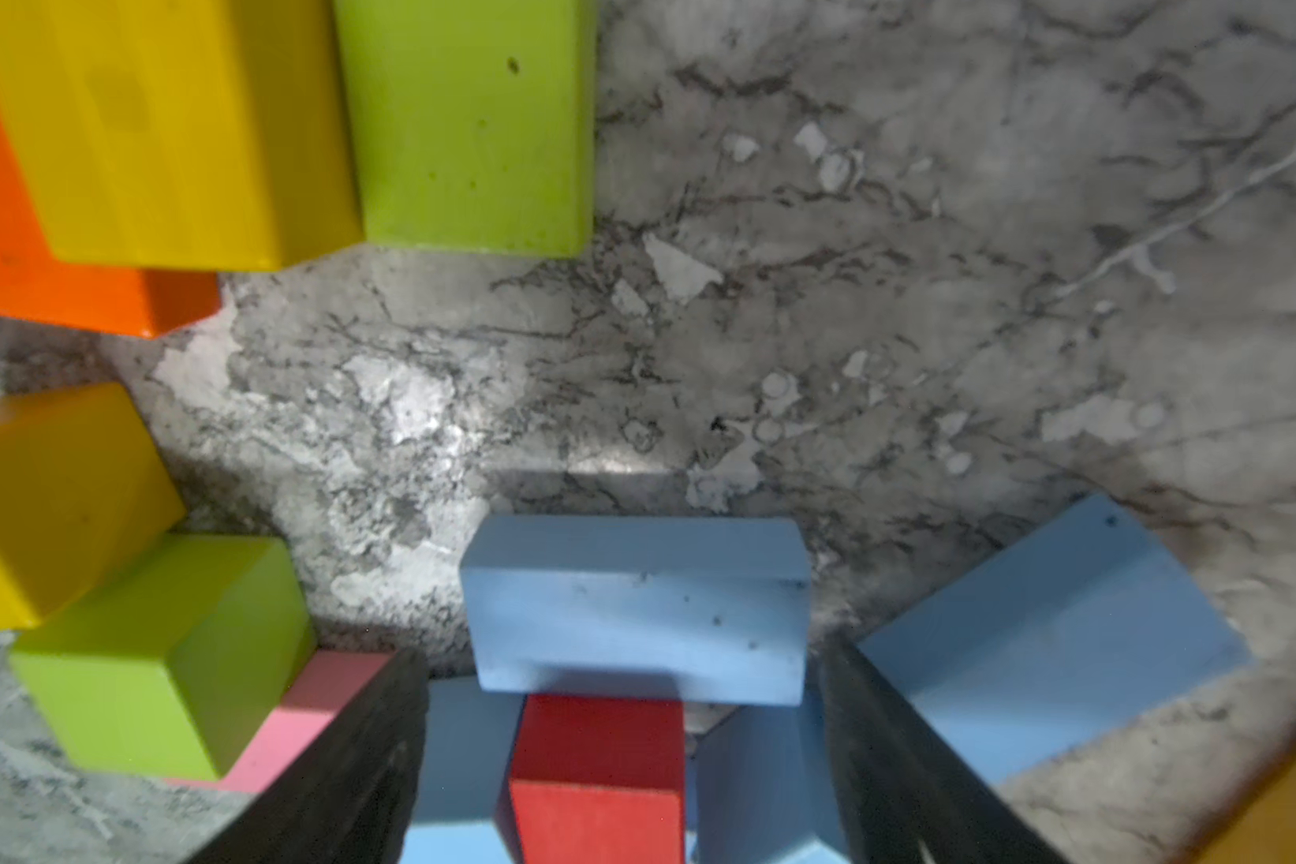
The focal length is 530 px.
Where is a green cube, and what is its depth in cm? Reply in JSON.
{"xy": [154, 674], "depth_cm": 8.7}
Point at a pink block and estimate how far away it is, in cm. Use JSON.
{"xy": [334, 677], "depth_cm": 11.6}
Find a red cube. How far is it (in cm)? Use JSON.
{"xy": [596, 765], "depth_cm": 9.1}
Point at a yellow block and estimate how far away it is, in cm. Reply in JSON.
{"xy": [154, 46], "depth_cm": 5.3}
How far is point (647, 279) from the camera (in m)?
0.086
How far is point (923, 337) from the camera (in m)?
0.085
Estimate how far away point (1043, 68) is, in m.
0.071
